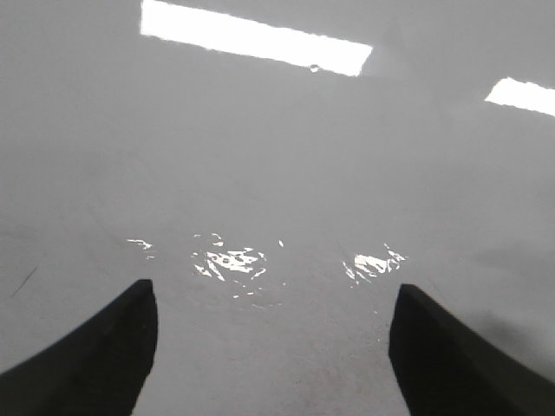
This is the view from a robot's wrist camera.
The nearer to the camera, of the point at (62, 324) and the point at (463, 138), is the point at (62, 324).
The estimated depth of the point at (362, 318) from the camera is 29 cm.
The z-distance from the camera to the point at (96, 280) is 23 cm.
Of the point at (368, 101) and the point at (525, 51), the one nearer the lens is the point at (368, 101).
